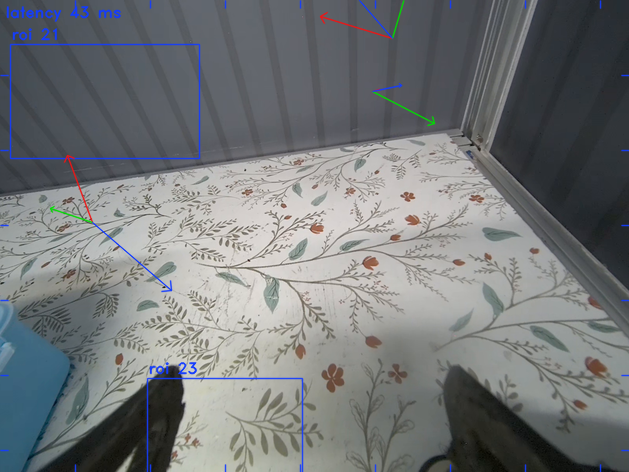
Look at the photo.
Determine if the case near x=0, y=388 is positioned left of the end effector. yes
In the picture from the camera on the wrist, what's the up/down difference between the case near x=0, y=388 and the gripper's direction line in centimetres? 6.9 down
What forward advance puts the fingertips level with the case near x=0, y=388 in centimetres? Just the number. 4.6
